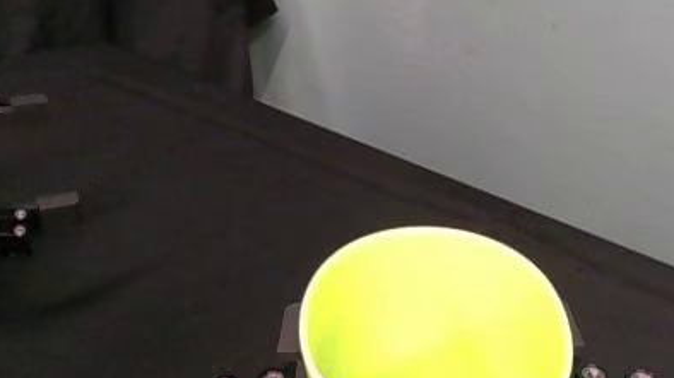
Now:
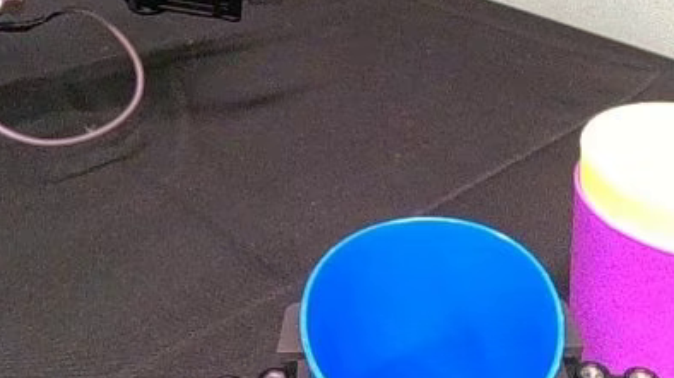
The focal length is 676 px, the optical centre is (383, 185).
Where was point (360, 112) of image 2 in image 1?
[188, 304]
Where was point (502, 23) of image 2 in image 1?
[344, 162]
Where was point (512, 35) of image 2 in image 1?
[353, 178]
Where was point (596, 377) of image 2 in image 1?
on the gripper
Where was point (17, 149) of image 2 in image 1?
out of view
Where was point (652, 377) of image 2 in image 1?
on the gripper
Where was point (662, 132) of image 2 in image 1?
out of view
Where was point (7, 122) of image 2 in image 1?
out of view
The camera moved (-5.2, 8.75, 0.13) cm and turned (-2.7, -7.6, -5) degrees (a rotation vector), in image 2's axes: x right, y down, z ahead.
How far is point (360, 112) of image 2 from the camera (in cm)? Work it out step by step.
In image 1: (188, 304)
Lens distortion: small
With the camera's turn undone = (188, 304) rotated by (2.7, 7.6, 5) degrees = (275, 255)
Parallax in y = 255 - 112 = 143 px
Pixels from centre = 255 - 185 = 70 px
Depth = (focal length · move down - pixels from centre · move ahead) / parallax = (676 · 8.75 - 70 · 0.13) / 143 = (5915 - 9.1) / 143 = 5905.9 / 143 = 41.3 cm
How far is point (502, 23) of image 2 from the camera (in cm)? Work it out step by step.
In image 1: (344, 162)
Lens distortion: small
With the camera's turn undone = (344, 162) rotated by (2.7, 7.6, 5) degrees = (437, 131)
Parallax in y = 131 - 23 = 108 px
Pixels from centre = 131 - 185 = -54 px
Depth = (focal length · move down - pixels from centre · move ahead) / parallax = (676 · 8.75 - (-54) · 0.13) / 108 = (5915 - (-7.02)) / 108 = 5922.02 / 108 = 54.8 cm
